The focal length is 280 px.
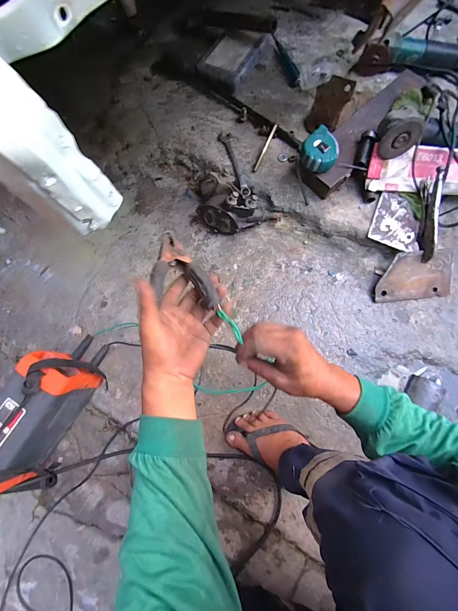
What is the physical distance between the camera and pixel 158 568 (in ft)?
0.861

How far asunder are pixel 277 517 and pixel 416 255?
680 millimetres

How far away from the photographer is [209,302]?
1.252 ft

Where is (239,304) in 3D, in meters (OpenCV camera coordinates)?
(0.027, -0.004, 0.731)

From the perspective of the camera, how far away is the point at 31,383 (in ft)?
1.683

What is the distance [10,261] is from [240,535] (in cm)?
90.2

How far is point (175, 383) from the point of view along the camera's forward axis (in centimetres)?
34.1

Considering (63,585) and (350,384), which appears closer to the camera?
(350,384)

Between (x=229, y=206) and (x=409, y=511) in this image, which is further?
(x=229, y=206)

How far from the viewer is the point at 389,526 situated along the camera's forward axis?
209mm

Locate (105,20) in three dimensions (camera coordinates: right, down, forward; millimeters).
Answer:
(-459, -1061, 1060)

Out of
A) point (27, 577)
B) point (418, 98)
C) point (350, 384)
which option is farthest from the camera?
point (418, 98)

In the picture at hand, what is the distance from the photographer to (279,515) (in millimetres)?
620

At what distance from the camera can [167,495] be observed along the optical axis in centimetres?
29.3

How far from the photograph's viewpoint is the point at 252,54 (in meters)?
0.845

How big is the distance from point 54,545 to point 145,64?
1349mm

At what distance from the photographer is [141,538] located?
0.279 metres

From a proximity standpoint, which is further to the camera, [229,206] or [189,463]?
[229,206]

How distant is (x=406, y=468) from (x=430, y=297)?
1.953 ft

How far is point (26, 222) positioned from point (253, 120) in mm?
701

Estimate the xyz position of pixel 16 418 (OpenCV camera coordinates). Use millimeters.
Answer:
(-388, 208, 521)

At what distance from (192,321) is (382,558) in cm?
29.8

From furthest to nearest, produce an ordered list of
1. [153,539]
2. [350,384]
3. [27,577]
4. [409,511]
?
[27,577], [350,384], [153,539], [409,511]
